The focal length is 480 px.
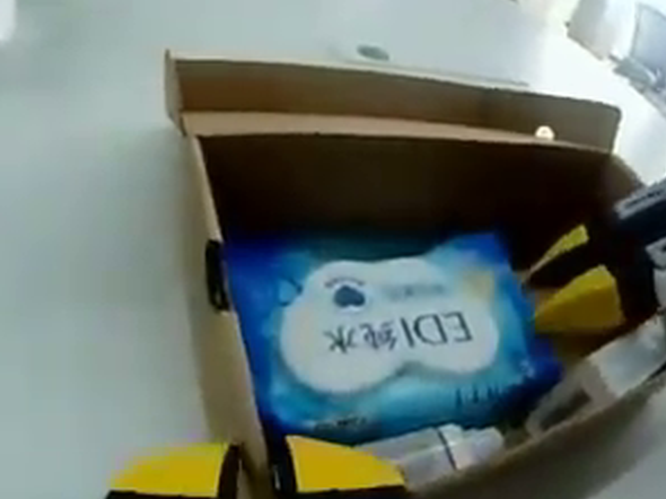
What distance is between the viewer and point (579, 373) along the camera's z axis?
0.655 ft

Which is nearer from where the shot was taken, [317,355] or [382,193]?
[317,355]

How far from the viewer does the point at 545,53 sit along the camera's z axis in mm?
787

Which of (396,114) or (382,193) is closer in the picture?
(382,193)

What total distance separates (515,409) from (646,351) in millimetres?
77

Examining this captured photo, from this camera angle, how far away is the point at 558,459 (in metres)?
0.224

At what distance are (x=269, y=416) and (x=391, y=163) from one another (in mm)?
136

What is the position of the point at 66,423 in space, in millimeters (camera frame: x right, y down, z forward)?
(-114, 79, 175)

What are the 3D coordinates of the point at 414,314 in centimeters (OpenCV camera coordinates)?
(4.0, 3.2, 23.0)

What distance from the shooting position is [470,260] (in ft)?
0.874

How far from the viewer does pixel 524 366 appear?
0.222 meters

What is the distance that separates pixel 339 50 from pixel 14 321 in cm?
45.0

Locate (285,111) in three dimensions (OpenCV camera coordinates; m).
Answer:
(-0.035, -0.105, 0.354)

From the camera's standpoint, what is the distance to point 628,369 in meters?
0.194

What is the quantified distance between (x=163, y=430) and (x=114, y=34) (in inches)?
17.02

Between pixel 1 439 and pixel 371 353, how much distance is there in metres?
0.171

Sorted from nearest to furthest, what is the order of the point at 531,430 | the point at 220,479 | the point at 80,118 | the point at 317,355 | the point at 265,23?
the point at 220,479
the point at 317,355
the point at 531,430
the point at 80,118
the point at 265,23

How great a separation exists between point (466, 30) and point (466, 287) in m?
0.634

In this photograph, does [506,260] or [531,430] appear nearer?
[531,430]

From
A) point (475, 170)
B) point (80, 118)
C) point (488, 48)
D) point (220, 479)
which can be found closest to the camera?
point (220, 479)

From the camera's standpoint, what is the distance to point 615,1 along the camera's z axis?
11.640 ft

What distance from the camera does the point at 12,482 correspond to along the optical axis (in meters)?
0.149

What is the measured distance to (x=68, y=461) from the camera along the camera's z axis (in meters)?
0.165
